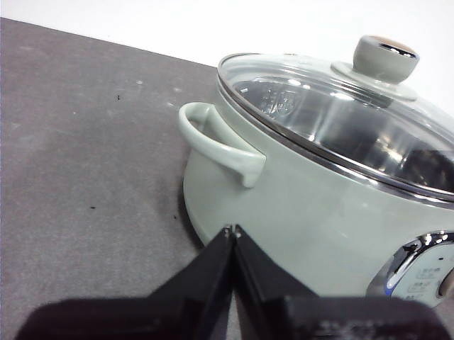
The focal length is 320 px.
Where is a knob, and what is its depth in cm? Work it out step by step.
Location: (384, 59)
Opposite edges: (356, 50), (413, 69)
Size in the image = sqrt((413 - 356)^2 + (69 - 50)^2) = 60 px
True size ≈ 4.3 cm
Depth = focal length * true size / size in the image = 320 * 4.3 / 60 = 22.9 cm
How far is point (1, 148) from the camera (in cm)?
31.8
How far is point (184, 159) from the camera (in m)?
0.392
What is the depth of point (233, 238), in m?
0.116
